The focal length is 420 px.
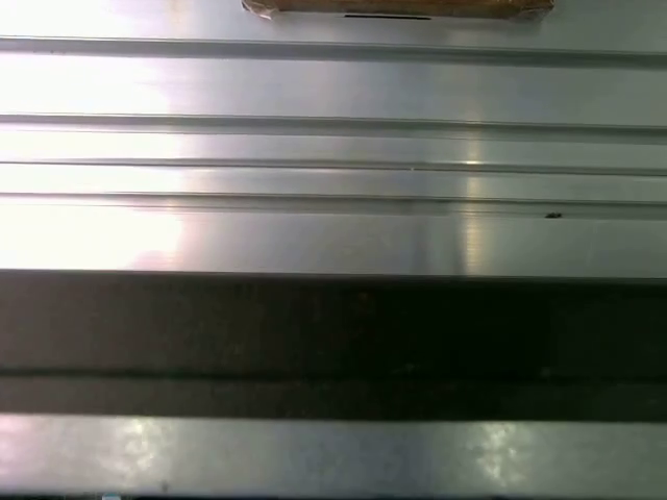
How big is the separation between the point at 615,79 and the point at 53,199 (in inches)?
11.99

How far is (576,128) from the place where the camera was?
0.218m

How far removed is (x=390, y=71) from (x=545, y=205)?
0.361ft

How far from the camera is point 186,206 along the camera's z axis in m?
0.218

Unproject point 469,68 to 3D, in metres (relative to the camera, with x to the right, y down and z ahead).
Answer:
(0.072, -0.098, 0.215)

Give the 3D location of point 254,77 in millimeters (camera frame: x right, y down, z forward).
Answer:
(-39, -91, 212)

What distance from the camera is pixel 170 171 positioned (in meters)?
0.216

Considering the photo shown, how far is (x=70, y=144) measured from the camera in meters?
0.213

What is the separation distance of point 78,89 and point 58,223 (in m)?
0.070

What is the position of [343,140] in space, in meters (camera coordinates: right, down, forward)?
(0.006, -0.060, 0.216)

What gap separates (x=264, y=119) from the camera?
0.213m

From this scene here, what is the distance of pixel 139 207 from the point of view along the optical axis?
21.7 cm

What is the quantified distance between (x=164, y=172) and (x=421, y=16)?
158mm

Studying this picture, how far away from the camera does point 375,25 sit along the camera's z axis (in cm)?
21.3

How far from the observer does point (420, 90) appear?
0.214 m

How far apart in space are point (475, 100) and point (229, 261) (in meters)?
0.154

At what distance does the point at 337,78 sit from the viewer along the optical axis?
213 mm

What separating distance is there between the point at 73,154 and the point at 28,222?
0.142ft
